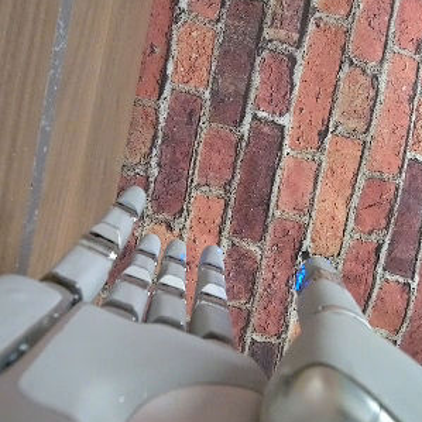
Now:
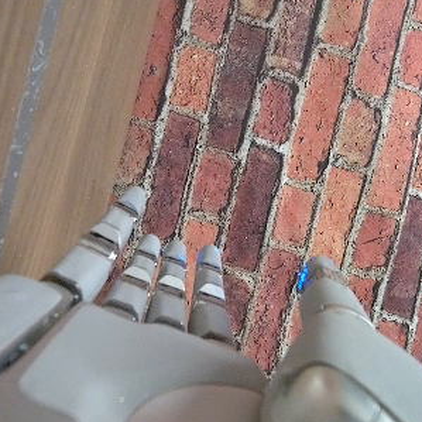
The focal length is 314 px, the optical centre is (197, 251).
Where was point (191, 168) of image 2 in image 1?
[195, 145]
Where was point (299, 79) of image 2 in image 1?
[297, 50]
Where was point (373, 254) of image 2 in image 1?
[374, 218]
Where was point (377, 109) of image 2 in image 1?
[374, 75]
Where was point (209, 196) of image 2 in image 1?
[214, 171]
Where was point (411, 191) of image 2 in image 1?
[409, 154]
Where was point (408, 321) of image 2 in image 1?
[410, 280]
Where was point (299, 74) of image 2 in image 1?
[297, 44]
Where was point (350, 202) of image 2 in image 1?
[351, 169]
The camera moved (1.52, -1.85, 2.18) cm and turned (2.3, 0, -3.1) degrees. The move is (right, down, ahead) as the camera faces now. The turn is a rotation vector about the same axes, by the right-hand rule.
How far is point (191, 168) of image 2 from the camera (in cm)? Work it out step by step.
Same point in image 1: (195, 145)
Lens distortion: small, but non-square pixels can throw off triangulation
Estimated depth ~ 49.5 cm
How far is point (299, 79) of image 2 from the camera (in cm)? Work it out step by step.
Same point in image 1: (297, 50)
Lens distortion: small, but non-square pixels can throw off triangulation
Estimated depth ~ 49.1 cm
